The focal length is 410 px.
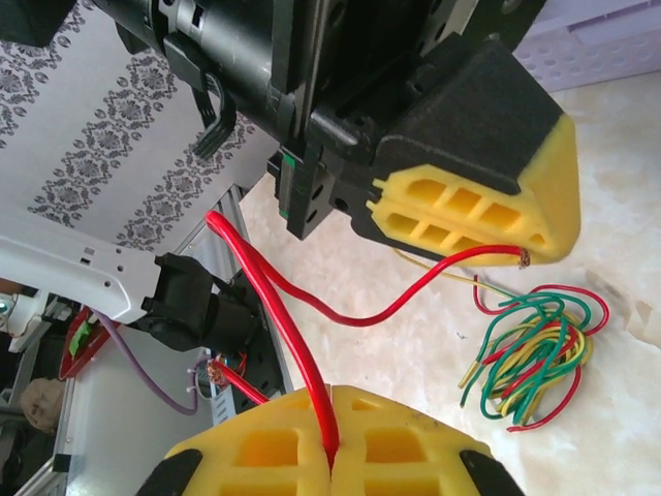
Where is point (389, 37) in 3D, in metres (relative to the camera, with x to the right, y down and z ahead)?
(0.016, -0.059, 0.111)

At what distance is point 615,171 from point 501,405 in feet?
0.630

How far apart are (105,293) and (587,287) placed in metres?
0.395

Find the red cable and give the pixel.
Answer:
[360,321]

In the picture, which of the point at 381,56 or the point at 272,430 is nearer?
the point at 272,430

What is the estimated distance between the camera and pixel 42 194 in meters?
0.637

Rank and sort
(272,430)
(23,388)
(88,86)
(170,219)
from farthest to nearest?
(23,388) → (170,219) → (88,86) → (272,430)

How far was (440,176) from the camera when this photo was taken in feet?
0.357

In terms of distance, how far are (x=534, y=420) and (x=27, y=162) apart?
0.719 meters

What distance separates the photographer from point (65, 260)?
34.5 cm

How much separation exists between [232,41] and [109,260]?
1.029ft

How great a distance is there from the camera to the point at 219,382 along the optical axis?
495 millimetres

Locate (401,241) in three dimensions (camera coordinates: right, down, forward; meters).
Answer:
(0.024, -0.004, 0.139)

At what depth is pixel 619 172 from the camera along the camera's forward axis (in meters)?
0.296

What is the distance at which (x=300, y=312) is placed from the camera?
0.465 metres

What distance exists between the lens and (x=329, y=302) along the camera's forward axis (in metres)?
0.441

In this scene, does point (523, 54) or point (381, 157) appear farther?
point (523, 54)

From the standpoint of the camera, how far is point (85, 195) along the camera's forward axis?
660 mm
